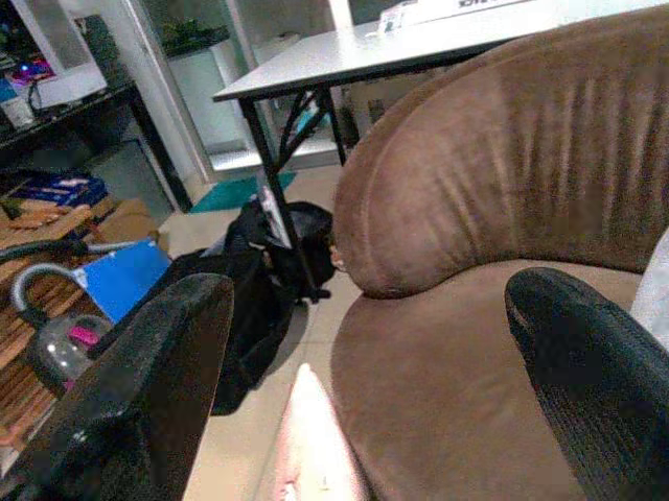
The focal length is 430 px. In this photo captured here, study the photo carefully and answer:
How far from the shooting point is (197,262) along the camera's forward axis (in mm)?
1358

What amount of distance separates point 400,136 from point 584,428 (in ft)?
2.26

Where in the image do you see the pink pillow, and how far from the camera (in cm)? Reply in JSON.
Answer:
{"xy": [315, 438], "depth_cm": 60.9}

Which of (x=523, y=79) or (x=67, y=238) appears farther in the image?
(x=67, y=238)

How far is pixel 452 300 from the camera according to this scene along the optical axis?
0.73 m

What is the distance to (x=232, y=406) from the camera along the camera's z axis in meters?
1.13

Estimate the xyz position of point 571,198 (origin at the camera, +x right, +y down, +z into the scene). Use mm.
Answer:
(383, -83, 695)

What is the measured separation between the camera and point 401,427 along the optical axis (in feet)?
1.84

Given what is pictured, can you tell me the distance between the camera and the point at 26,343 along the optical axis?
1149 mm

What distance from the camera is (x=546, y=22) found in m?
0.81

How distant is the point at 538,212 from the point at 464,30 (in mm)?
470

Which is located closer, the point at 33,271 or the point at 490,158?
the point at 490,158

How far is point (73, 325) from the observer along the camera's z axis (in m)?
1.18

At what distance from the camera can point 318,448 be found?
0.59 meters

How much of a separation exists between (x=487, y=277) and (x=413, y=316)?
0.16m

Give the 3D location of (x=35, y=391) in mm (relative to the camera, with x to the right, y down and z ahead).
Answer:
(-878, 415, 1240)

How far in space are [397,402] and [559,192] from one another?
0.43m

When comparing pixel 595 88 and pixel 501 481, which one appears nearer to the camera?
pixel 501 481
